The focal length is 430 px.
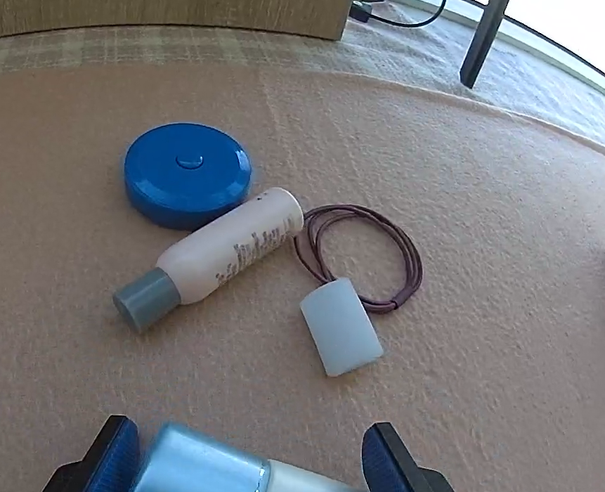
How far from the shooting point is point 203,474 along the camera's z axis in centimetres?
8.5

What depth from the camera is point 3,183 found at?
14.6cm

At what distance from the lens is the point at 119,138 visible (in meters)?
0.176

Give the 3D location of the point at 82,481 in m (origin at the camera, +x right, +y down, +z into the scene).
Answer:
(-0.045, 0.047, 0.070)

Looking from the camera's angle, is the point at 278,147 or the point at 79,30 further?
the point at 79,30

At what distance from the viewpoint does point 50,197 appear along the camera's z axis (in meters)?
0.148

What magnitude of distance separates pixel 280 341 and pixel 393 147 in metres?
0.135

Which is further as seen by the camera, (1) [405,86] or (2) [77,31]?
(1) [405,86]

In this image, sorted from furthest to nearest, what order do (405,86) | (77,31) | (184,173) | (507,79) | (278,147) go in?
(507,79) > (405,86) > (77,31) > (278,147) > (184,173)

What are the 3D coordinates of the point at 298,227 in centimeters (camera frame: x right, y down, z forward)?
(-0.1, -0.7, 15.8)

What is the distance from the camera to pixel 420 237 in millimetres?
195

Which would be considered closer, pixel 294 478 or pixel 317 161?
pixel 294 478

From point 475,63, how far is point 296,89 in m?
0.178

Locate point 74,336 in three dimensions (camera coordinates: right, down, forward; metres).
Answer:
(-0.072, 0.027, 0.121)

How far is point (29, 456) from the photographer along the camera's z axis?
96 millimetres

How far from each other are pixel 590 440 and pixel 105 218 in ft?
0.792

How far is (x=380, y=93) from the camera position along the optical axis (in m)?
0.262

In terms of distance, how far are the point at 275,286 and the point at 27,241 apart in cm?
9.4

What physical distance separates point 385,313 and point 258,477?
9.0 cm

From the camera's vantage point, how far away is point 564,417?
165 mm

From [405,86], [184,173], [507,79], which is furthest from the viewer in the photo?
[507,79]

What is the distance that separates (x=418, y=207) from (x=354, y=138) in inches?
1.98

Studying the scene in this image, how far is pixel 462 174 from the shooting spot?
0.239 metres
